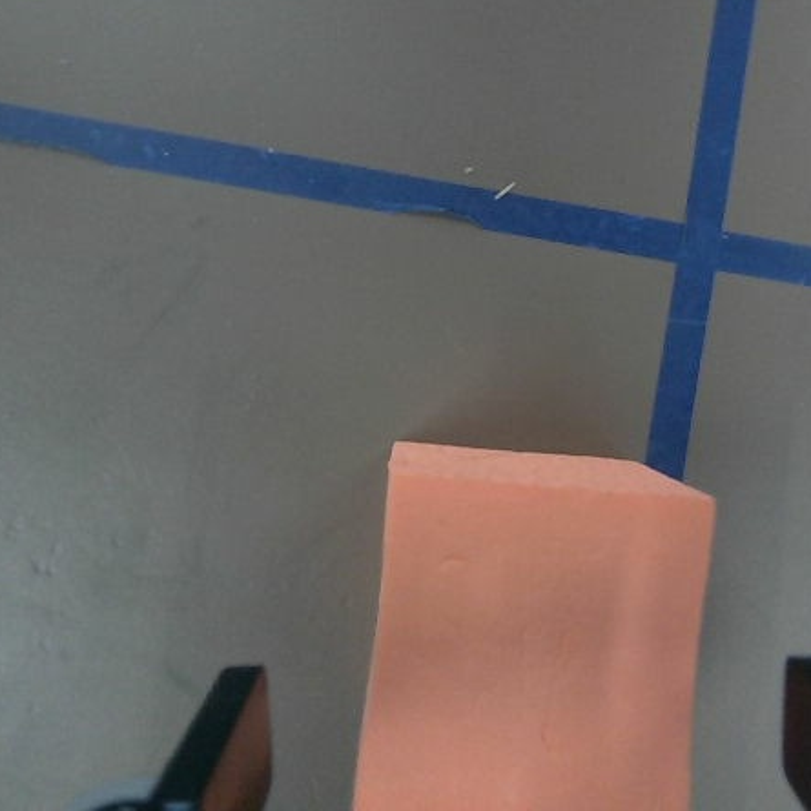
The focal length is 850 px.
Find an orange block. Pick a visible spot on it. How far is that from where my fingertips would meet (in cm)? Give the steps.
Where the fingertips would meet: pixel (520, 681), depth ≈ 16.0 cm
Orange block: pixel (533, 678), depth ≈ 14.7 cm
Ahead = object depth - fingertip depth = 14.7 - 16.0 = -1.3 cm
Right of the fingertips ≈ 0.1 cm
Down from the fingertips ≈ -0.5 cm
Total distance = √(ahead² + right² + down²) = √((-1.3)² + 0.1² + (-0.5)²) = 1.4 cm
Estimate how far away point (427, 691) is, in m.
0.146
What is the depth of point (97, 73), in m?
0.198
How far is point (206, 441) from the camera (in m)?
0.201
